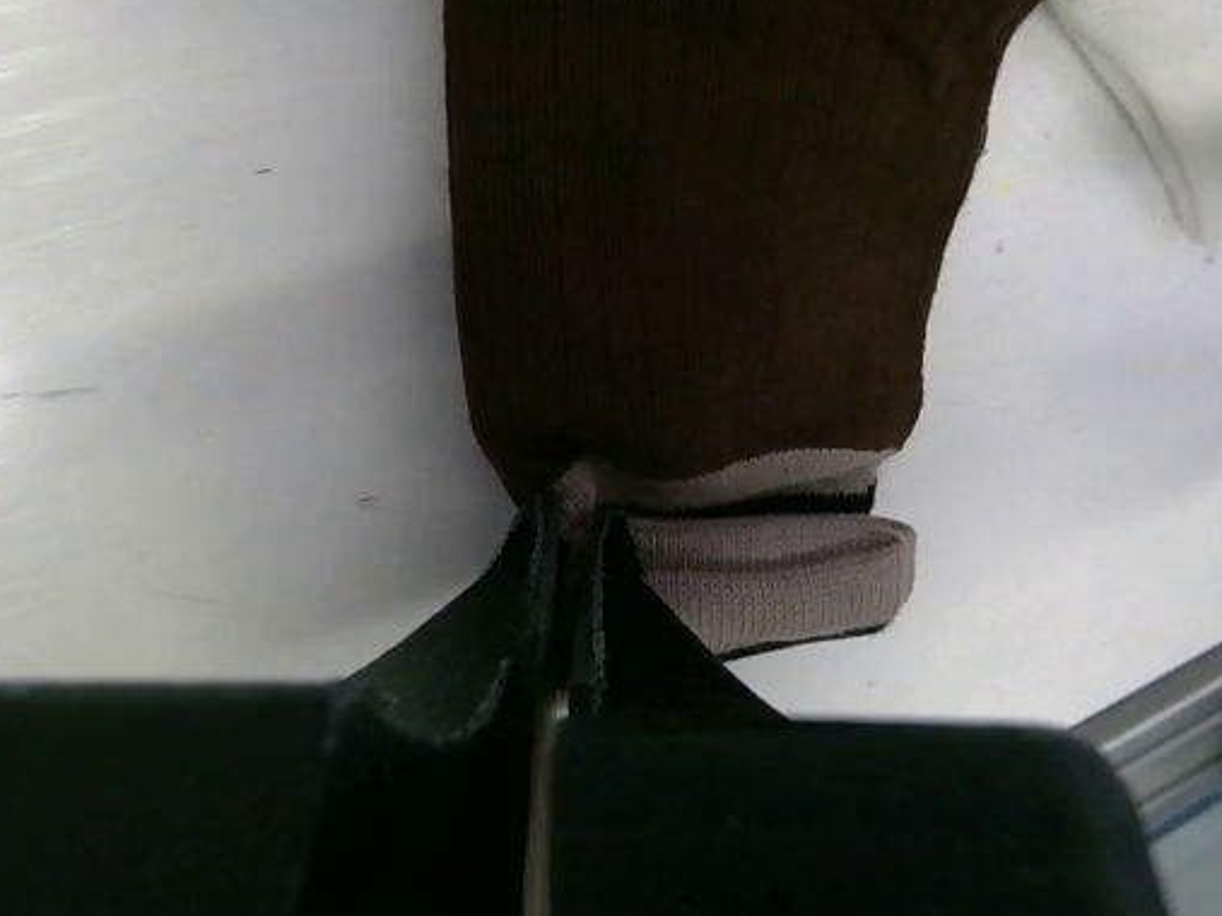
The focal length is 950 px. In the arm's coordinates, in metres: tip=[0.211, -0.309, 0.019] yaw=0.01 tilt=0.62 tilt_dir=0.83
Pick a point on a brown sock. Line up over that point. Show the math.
Brown sock: at (729, 42)
Spot straight below the gripper: (564, 503)
Offset right in the image ≈ 0.019 m
Offset up in the image ≈ 0.072 m
Image right, in the arm's axes = (cos(yaw), sin(yaw)) = (cos(0.01), sin(0.01)) = (1.000, 0.010)
Image up, in the arm's axes = (-sin(yaw), cos(yaw)) = (-0.010, 1.000)
Move = offset right · image right + offset up · image up = 0.019 · (1.000, 0.010) + 0.072 · (-0.010, 1.000) = (0.018, 0.072) m
Goal = tip + move = (0.211, -0.309) + (0.018, 0.072) = (0.229, -0.237) m
Distance to move = √(0.018² + 0.072²) = 0.074 m
Lined up before moving (within 0.02 m)? 0.074 ≥ 0.02, so no
